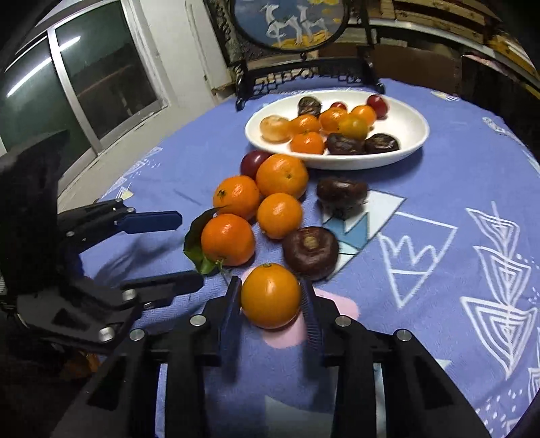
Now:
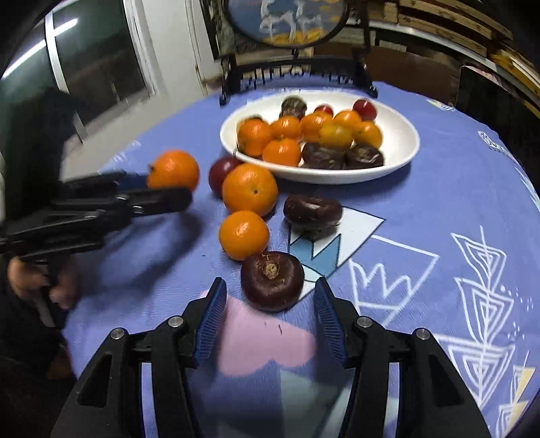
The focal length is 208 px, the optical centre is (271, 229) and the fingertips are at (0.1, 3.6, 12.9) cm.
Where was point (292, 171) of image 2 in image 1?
[320, 158]
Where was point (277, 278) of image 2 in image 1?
[317, 248]
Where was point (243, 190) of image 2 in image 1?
[277, 176]
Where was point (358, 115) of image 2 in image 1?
[372, 108]
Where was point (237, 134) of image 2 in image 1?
[261, 131]
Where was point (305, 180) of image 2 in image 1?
[331, 168]
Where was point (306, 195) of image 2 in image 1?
[336, 177]
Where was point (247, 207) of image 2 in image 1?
[282, 190]
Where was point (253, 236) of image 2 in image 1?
[291, 213]
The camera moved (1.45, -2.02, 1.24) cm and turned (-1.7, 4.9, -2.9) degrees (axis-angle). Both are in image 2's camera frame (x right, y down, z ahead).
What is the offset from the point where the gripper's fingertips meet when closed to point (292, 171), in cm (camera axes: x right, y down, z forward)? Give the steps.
Same point in image 1: (320, 158)
Lens distortion: too large to triangulate
Depth ≈ 16.6 cm
Right of the camera = (x − centre x) × depth ÷ focal length = (292 − 271) × 16.6 ÷ 208 = 1.7 cm
Down from the camera = (y − centre y) × depth ÷ focal length = (171 − 229) × 16.6 ÷ 208 = -4.6 cm
From the fingertips = (right, down, depth) − fingertips = (1.7, -4.6, 16.6) − (0.1, 3.6, 12.9) = (1.6, -8.2, 3.7) cm
Is that point where the fingertips would close? no
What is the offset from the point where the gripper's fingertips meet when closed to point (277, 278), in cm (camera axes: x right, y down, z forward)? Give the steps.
Same point in image 1: (317, 248)
Lens distortion: small
Corrected for the turn = (317, 248) rotated by (1.7, -4.9, 2.9) degrees = (298, 243)
Disparity in y = 243 − 278 = -35 px
Pixels from centre = 243 − 229 = 14 px
Depth = (focal length × move down − pixels from centre × move ahead) ÷ disparity = (208 × (-2.02) − 14 × 1.24) ÷ (-35) = (-420.16 − 17.36) ÷ (-35) = -437.52 ÷ (-35) = 12.5 cm
Right of the camera = (x − centre x) × depth ÷ focal length = (277 − 271) × 12.5 ÷ 208 = 0.4 cm
Down from the camera = (y − centre y) × depth ÷ focal length = (278 − 229) × 12.5 ÷ 208 = 2.9 cm
From the fingertips = (right, down, depth) − fingertips = (0.4, 2.9, 12.5) − (0.1, 3.6, 12.9) = (0.3, -0.7, -0.4) cm
Is that point where the fingertips would close? yes
